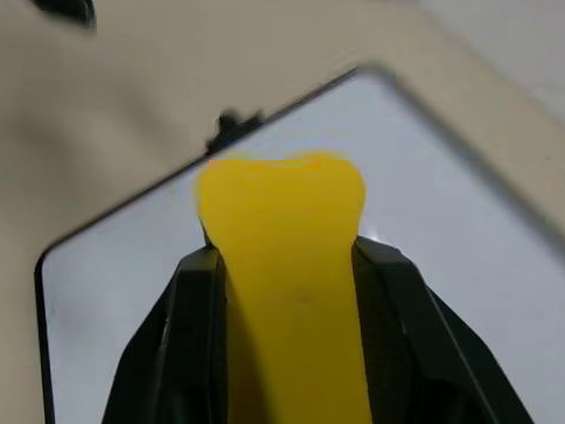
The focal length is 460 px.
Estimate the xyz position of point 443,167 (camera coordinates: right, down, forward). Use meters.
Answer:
(0.062, -0.017, 0.184)

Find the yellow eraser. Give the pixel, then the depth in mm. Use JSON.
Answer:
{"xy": [291, 322], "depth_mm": 90}

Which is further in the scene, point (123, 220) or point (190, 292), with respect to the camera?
point (123, 220)

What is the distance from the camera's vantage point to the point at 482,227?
6.71 inches

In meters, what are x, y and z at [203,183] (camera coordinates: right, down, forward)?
(-0.017, -0.006, 0.099)

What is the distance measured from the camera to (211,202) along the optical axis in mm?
98

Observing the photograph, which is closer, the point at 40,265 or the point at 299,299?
the point at 299,299

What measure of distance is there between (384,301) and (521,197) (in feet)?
0.393

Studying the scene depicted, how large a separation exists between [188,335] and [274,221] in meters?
0.037

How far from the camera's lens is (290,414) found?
85 millimetres

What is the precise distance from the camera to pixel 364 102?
209 millimetres

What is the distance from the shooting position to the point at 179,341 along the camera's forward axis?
0.065 m

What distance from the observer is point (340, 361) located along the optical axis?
89 millimetres

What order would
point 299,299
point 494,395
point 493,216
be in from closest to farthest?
1. point 494,395
2. point 299,299
3. point 493,216

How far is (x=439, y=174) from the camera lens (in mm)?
183

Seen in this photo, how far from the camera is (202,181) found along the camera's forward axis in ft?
0.325

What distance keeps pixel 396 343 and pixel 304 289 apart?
0.026 meters

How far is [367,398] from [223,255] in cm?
3.9
